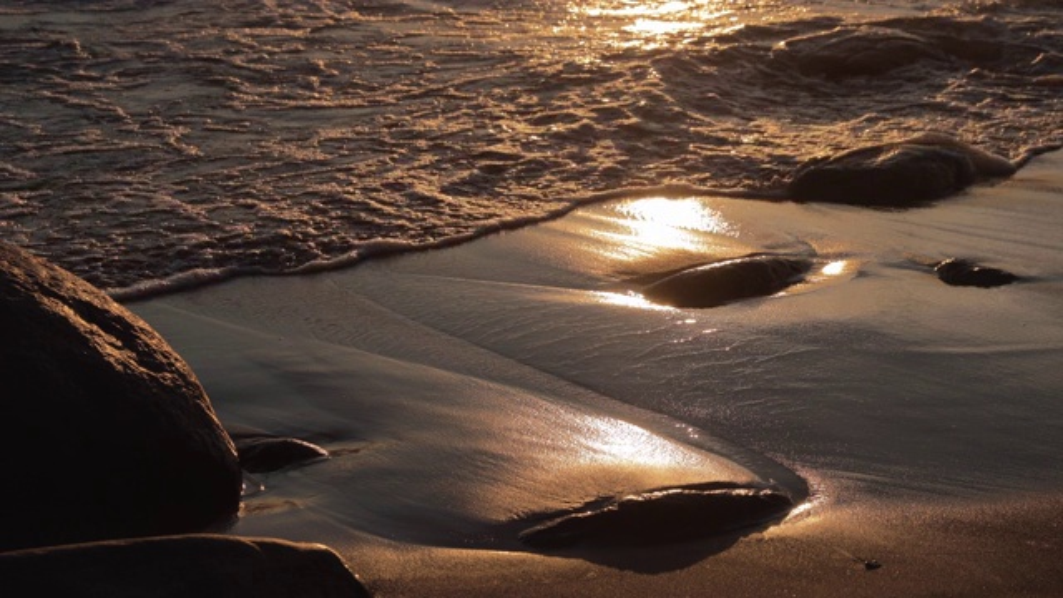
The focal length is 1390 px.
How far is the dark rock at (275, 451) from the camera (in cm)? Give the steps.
Edge pixels: (236, 452), (330, 455)
True size ~ 25.1 cm
Size in pixels = sqrt((330 - 236)**2 + (455 - 452)**2) = 94 px
Depth = focal length * true size / size in pixels = 1390 * 25.1 / 94 = 371.2 cm
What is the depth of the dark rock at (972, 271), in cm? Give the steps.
Edge pixels: (934, 271), (1020, 277)
True size ~ 33.6 cm
Size in pixels = sqrt((1020 - 934)**2 + (277 - 271)**2) = 86 px
Depth = focal length * true size / size in pixels = 1390 * 33.6 / 86 = 543.1 cm
